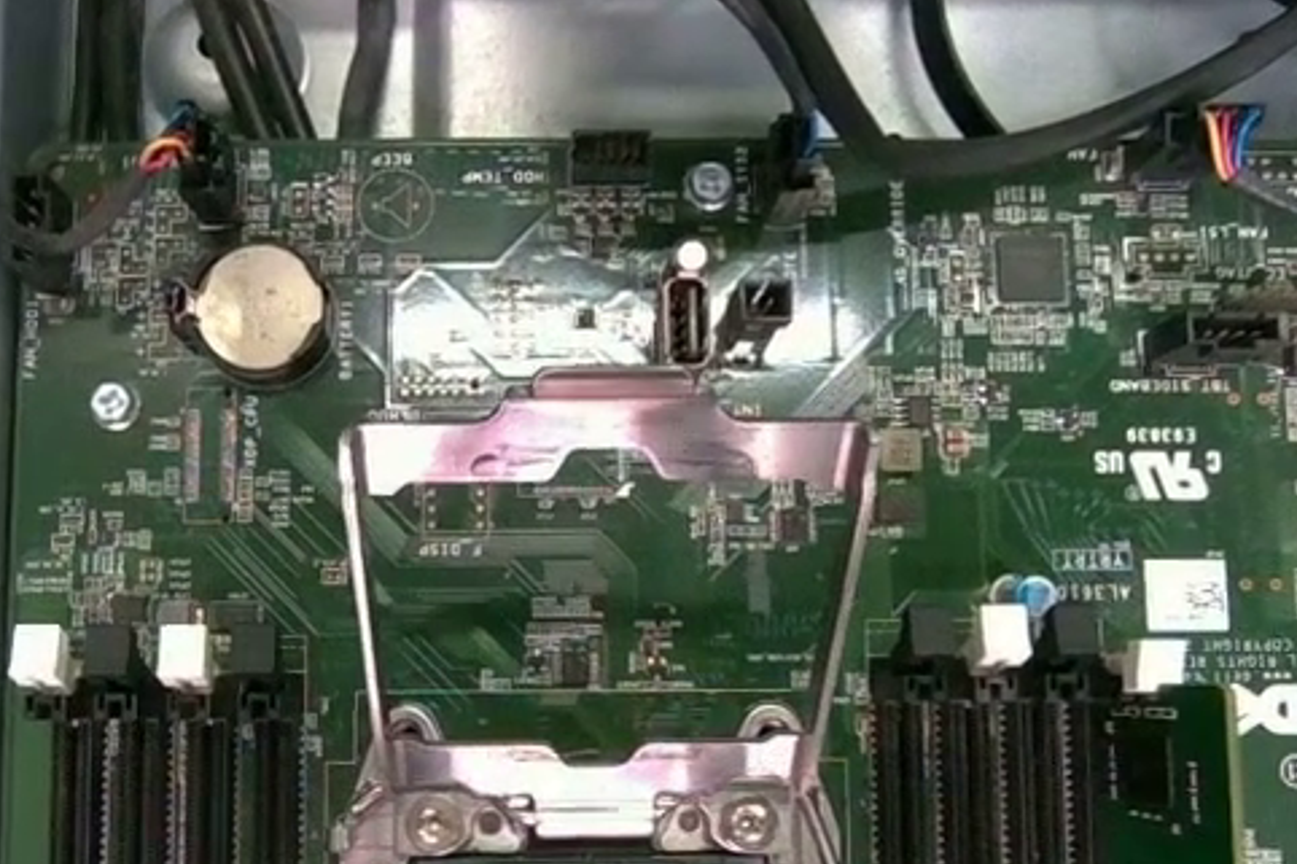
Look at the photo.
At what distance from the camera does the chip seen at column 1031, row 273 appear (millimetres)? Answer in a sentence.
In camera coordinates, the chip seen at column 1031, row 273 has a depth of 171 millimetres.

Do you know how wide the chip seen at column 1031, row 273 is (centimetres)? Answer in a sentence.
Edge to edge, the chip seen at column 1031, row 273 spans 1.1 centimetres.

